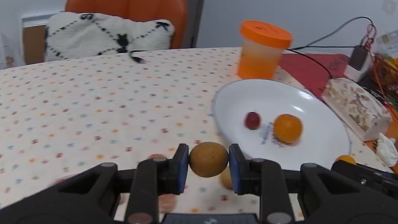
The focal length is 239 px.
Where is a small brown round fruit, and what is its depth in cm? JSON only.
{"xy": [208, 159], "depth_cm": 13.6}
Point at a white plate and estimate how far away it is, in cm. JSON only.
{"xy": [314, 155], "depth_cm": 30.0}
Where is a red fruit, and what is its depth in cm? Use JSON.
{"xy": [252, 120], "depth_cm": 32.0}
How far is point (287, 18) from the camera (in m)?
1.086
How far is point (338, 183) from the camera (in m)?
0.081
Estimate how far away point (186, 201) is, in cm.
22.2
